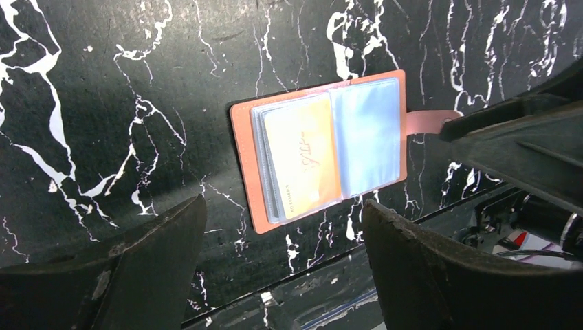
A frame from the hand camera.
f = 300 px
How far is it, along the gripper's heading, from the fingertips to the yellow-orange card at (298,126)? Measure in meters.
0.082 meters along the approach axis.
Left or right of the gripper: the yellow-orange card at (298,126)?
Right, that's it.
